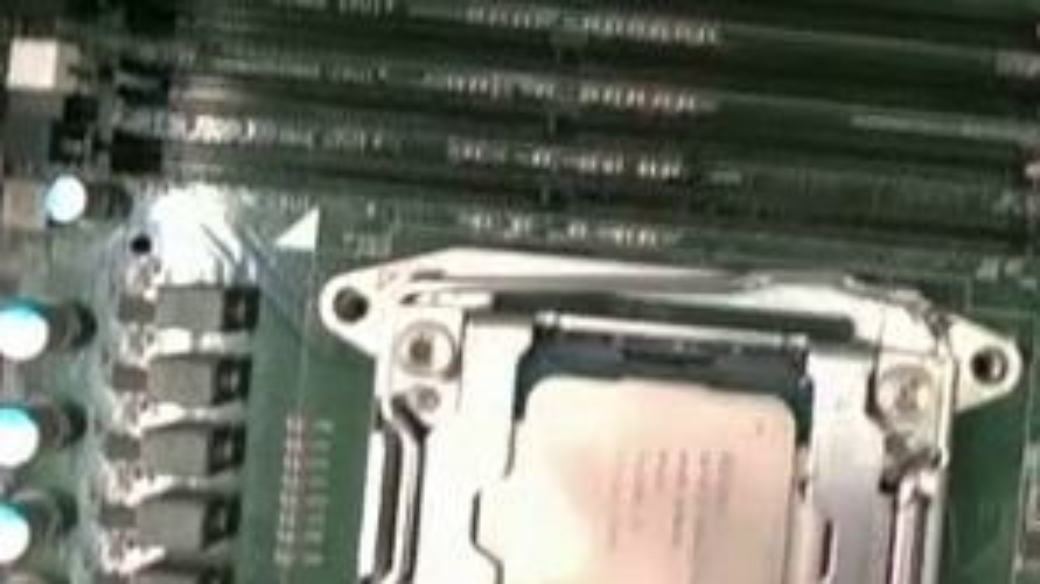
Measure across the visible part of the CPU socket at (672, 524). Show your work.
Physical span ≈ 8.2 cm
Opposite edges: (367, 498), (939, 548)
Span in pixels = √((939 − 367)² + (548 − 498)²) = 574 px
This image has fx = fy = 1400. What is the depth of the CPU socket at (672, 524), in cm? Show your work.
Distance = focal length × physical span / span in pixels = 1400 × 8.2 / 574 = 20.0 cm
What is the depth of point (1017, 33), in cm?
20.3
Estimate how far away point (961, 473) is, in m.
0.206
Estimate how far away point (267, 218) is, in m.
0.204
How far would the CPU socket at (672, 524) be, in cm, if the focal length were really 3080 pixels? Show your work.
Distance = focal length × physical span / span in pixels = 3080 × 8.2 / 574 = 44.0 cm
